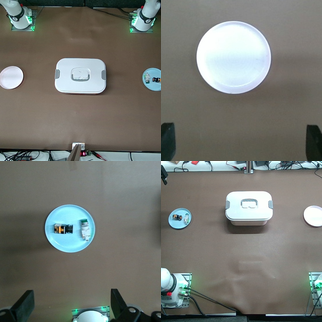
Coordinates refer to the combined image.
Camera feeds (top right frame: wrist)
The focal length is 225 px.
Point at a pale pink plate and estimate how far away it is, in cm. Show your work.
Pixel: (233, 57)
Edges: (207, 31), (259, 83)
Apparent size = sqrt((259 - 207)**2 + (83 - 31)**2) = 74 px
Physical size ~ 18.5 cm
Distance = focal length * physical size / apparent size = 225 * 18.5 / 74 = 56.2 cm
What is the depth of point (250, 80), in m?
0.585
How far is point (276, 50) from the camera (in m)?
0.580
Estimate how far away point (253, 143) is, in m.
0.614
